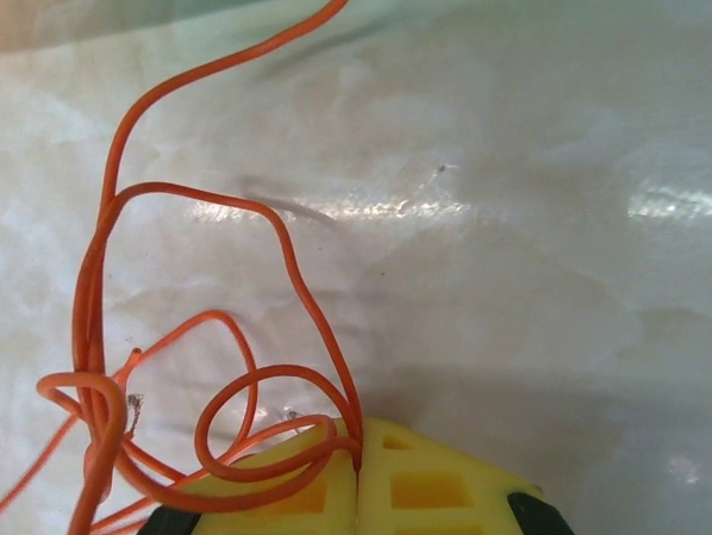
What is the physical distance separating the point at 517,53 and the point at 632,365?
5.4cm

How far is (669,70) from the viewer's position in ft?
0.221

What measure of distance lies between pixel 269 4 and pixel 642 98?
0.065 m

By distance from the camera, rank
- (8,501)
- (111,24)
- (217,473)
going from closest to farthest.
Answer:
(217,473)
(111,24)
(8,501)

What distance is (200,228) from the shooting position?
0.098 meters

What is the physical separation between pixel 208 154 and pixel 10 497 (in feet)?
0.408

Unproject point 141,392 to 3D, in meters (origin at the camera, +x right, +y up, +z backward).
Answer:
(-0.052, -0.030, -0.112)

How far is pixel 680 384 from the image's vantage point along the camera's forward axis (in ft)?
0.244

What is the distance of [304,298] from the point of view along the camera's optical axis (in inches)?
3.61

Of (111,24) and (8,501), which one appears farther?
(8,501)

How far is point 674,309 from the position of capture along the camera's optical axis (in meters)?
0.073

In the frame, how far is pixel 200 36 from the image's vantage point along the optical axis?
9.1 centimetres

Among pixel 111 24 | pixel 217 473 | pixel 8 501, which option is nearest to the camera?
pixel 217 473

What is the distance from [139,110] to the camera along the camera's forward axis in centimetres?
9.6

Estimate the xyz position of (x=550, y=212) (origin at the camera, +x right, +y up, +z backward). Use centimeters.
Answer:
(3.2, 0.9, -7.6)

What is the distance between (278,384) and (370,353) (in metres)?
0.023

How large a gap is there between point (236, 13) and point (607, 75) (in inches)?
2.59

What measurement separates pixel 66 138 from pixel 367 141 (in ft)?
0.238

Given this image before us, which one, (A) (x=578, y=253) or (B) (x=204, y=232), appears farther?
(B) (x=204, y=232)

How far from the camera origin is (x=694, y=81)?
0.067 metres

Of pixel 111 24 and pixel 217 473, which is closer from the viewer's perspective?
pixel 217 473

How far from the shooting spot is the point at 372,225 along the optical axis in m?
0.086

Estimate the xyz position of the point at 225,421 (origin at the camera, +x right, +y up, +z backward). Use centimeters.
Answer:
(-3.0, -3.5, -10.5)
